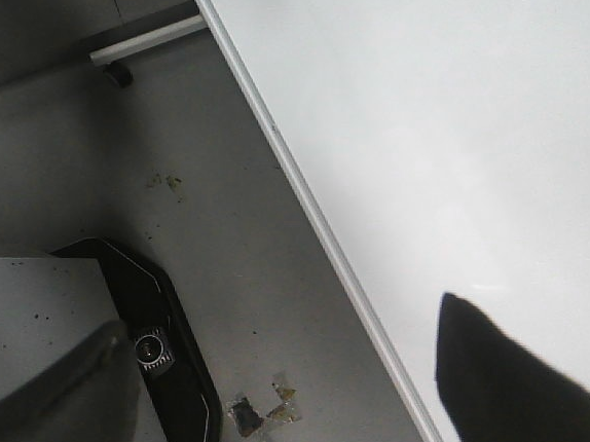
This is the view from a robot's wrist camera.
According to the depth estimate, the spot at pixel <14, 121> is 1.14 m from the camera.
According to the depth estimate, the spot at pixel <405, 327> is 0.40 m from the camera.
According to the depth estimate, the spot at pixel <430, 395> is 0.40 m from the camera.
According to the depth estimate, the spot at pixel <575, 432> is 0.07 m from the camera.
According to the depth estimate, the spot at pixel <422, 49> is 0.35 m from the camera.
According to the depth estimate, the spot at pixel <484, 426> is 0.09 m from the camera.
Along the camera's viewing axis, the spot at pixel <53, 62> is 1.14 m out.
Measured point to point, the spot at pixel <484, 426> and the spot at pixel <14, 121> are 1.27 m apart.
